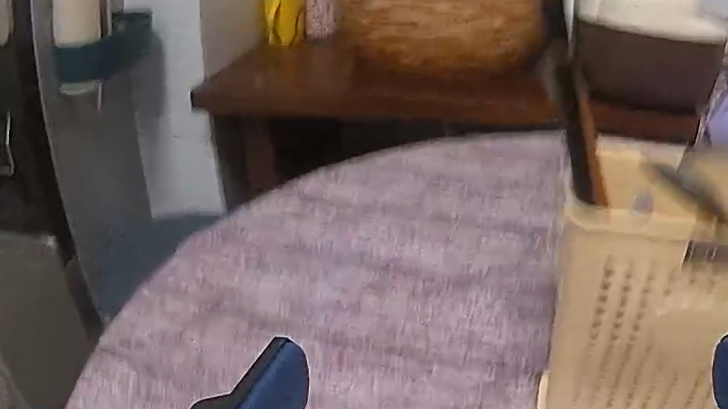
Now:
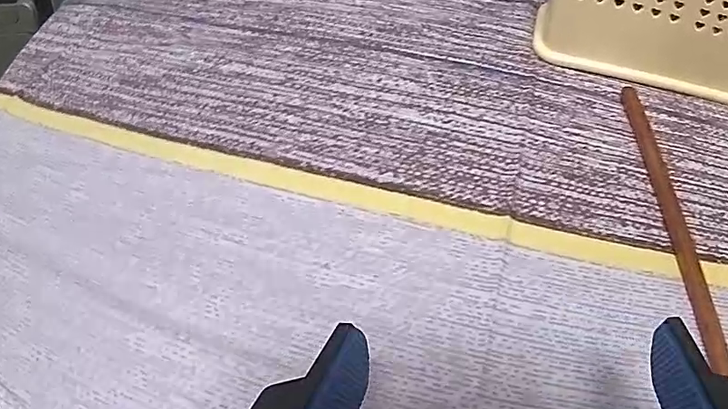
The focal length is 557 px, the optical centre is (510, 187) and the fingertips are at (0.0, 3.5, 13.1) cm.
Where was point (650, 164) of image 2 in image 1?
out of view
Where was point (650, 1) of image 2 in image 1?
[636, 403]
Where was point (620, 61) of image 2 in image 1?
out of view
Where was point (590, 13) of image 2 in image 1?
out of view
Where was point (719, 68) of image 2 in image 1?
out of view
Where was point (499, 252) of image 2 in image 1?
out of view
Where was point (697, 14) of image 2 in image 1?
[682, 404]
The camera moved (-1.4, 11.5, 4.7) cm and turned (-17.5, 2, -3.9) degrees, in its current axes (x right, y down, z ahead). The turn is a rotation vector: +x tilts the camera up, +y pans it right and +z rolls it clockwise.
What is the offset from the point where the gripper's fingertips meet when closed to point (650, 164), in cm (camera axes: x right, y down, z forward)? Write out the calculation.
Match in image 1: out of view, so can't triangulate
Estimated depth ≈ 21.9 cm
Right of the camera = (x − centre x) × depth ÷ focal length = (650 − 510) × 21.9 ÷ 557 = 5.5 cm
Down from the camera = (y − centre y) × depth ÷ focal length = (164 − 187) × 21.9 ÷ 557 = -0.9 cm
From the fingertips = (right, down, depth) − fingertips = (5.5, -0.9, 21.9) − (0.0, 3.5, 13.1) = (5.5, -4.4, 8.8) cm
Would closing now pinch that exact spot? no
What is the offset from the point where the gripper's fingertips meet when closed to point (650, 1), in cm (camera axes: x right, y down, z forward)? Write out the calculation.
Match in image 1: (636, 403)
Lens distortion: too large to triangulate
Estimated depth ≈ 23.9 cm
Right of the camera ≈ 6.4 cm
Down from the camera ≈ -8.5 cm
From the fingertips = (right, down, depth) − fingertips = (6.4, -8.5, 23.9) − (0.0, 3.5, 13.1) = (6.4, -12.0, 10.8) cm
Would closing now pinch that exact spot? no
